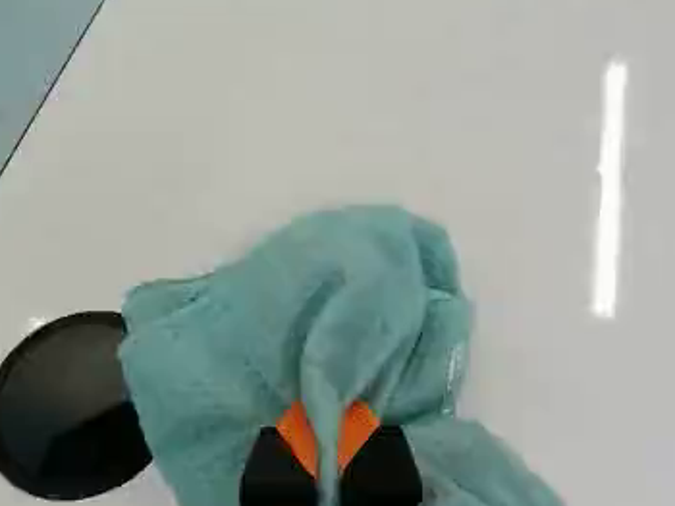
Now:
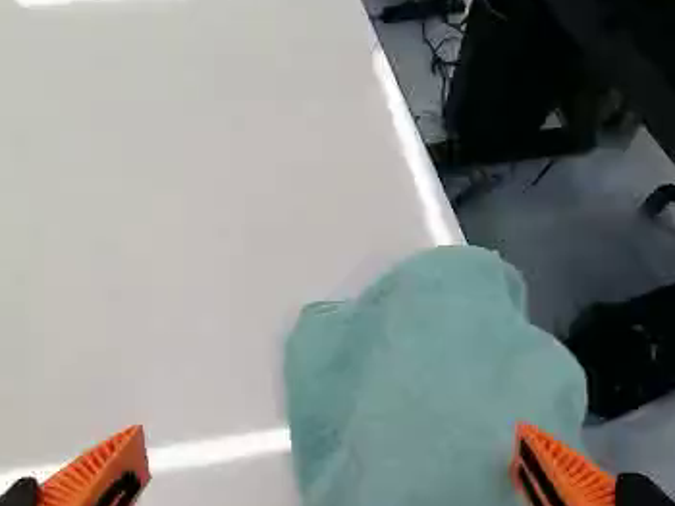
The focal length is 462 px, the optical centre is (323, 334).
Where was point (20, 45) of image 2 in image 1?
[508, 2]
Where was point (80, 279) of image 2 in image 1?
[582, 357]
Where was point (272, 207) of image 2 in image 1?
out of view
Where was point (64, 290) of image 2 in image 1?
[563, 366]
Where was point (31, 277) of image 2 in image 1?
[523, 330]
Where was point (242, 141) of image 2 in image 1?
out of view
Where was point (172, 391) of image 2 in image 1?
out of view
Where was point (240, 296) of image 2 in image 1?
out of view
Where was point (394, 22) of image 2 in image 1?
out of view
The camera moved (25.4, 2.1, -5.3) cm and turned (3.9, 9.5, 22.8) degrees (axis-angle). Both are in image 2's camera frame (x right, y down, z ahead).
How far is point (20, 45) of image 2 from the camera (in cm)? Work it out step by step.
Match in image 1: (508, 2)
Lens distortion: small
Corrected for the turn = (508, 2) rotated by (-3.9, -9.5, -22.8) degrees = (295, 28)
Parallax in x = 295 − 20 = 275 px
Pixels from centre = 295 − 323 = -28 px
Depth = (focal length × move right − pixels from centre × move ahead) ÷ parallax = (462 × 25.4 − (-28) × (-5.3)) ÷ 275 = (11734.8 − 148.4) ÷ 275 = 11586.4 ÷ 275 = 42.1 cm
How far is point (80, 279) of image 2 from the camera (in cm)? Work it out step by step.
Match in image 1: (582, 357)
Lens distortion: small
Corrected for the turn = (582, 357) rotated by (-3.9, -9.5, -22.8) degrees = (486, 305)
Parallax in x = 486 − 80 = 406 px
Pixels from centre = 486 − 323 = 163 px
Depth = (focal length × move right − pixels from centre × move ahead) ÷ parallax = (462 × 25.4 − 163 × (-5.3)) ÷ 406 = (11734.8 − (-863.9)) ÷ 406 = 12598.7 ÷ 406 = 31.0 cm
